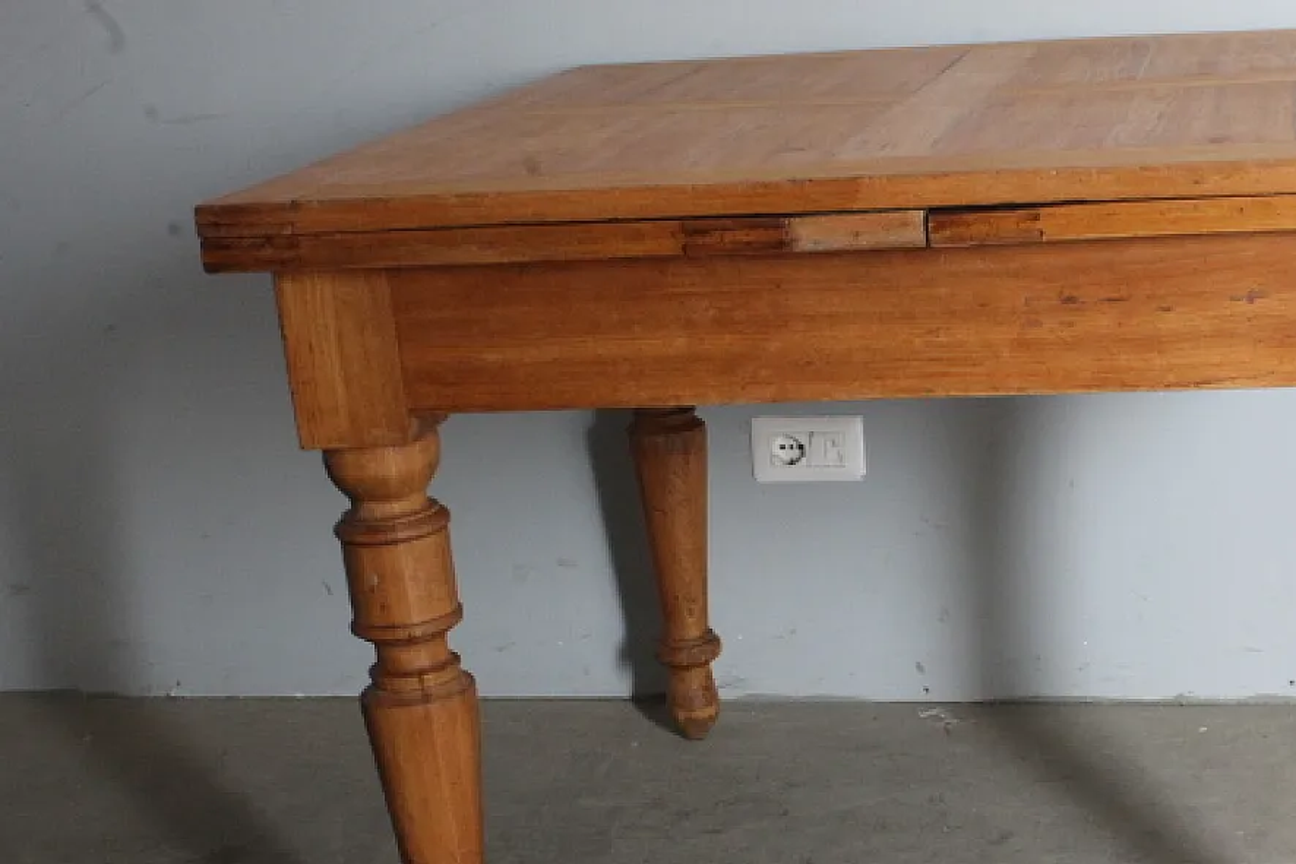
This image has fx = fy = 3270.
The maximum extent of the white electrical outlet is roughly 0.4 feet.
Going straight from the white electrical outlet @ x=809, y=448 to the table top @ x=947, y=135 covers 3.1 feet.
